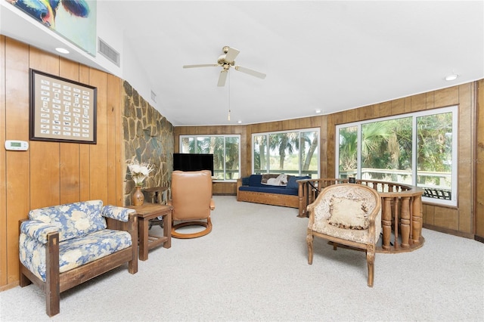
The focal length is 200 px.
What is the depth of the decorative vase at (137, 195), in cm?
281.1
